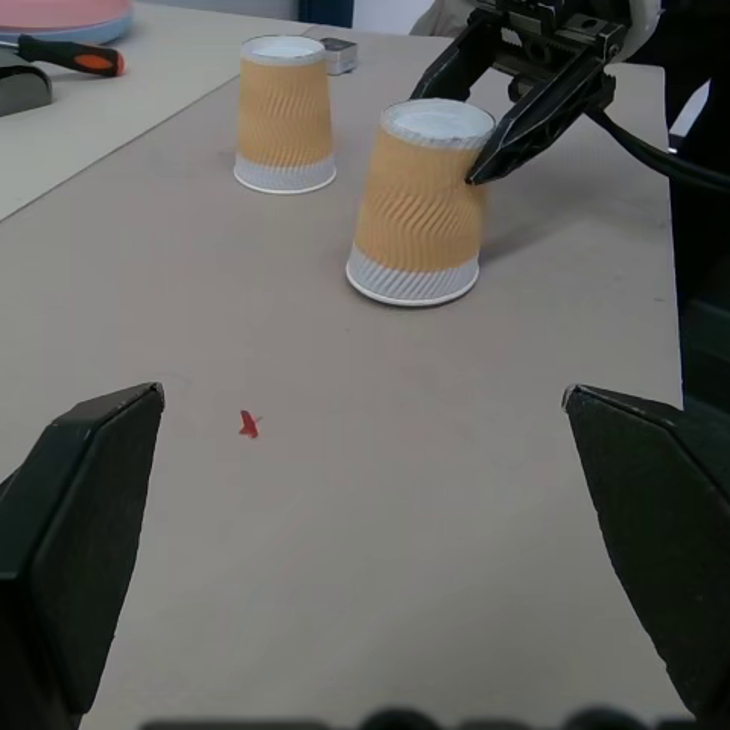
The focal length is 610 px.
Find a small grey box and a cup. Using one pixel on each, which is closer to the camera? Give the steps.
Small grey box: pixel (341, 52), depth ~ 57.7 cm
Cup: pixel (420, 224), depth ~ 28.8 cm
Comparison: 28.8 < 57.7
Closer to the camera: cup
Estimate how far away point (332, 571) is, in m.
0.20
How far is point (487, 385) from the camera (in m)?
0.27
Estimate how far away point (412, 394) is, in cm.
26.3
